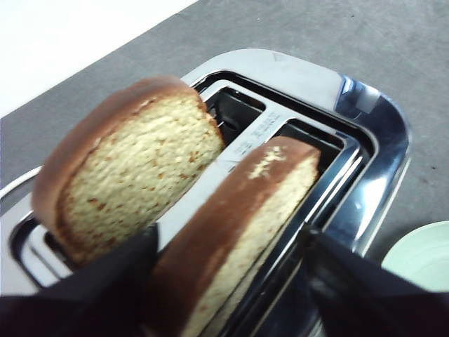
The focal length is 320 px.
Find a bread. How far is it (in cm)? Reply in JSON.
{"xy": [133, 154], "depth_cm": 16.1}
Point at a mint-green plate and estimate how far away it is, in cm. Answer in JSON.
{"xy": [418, 258], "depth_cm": 31.1}
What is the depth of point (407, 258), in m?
0.309
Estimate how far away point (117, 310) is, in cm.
9.2
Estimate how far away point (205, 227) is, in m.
0.112
